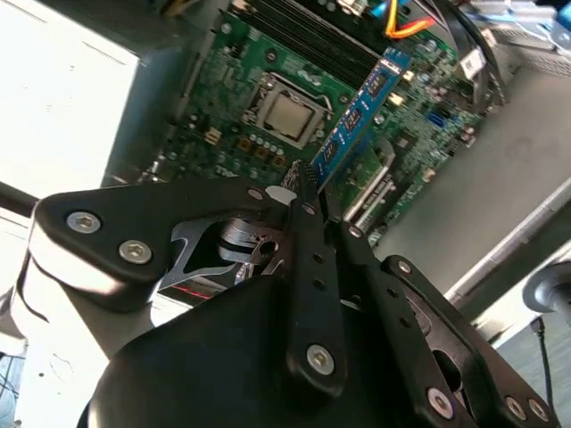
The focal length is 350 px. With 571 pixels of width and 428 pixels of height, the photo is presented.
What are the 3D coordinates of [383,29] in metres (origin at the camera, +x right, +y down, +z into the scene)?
(0.079, -0.146, 0.282)

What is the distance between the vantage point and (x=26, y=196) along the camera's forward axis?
8.77 inches

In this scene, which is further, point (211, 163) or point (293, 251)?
point (211, 163)

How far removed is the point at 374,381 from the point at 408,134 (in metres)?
0.300

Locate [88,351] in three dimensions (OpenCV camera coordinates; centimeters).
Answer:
(-3.8, 2.7, 6.8)

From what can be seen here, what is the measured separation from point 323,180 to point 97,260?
10.7 centimetres

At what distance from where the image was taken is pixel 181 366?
61 mm

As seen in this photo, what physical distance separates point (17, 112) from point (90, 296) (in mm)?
180

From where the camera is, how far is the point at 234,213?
0.108 metres

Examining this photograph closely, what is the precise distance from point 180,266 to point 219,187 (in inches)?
1.07

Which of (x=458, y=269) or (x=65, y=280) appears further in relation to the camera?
(x=458, y=269)

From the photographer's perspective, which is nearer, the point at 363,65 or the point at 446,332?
the point at 446,332

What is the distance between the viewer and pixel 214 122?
340 mm

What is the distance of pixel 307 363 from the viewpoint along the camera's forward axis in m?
0.064

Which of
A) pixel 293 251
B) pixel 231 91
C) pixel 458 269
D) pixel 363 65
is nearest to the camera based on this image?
pixel 293 251

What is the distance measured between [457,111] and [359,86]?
0.308ft

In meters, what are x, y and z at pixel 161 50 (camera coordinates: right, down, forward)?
(-0.073, -0.095, 0.208)

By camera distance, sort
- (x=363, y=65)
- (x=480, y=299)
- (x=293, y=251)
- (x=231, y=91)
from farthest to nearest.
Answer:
(x=231, y=91) > (x=363, y=65) > (x=480, y=299) > (x=293, y=251)

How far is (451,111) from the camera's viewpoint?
32.2 centimetres

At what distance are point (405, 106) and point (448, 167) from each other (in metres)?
0.074

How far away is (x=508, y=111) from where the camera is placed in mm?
299

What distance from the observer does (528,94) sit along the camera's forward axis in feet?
0.943

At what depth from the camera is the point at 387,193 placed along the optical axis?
14.24 inches
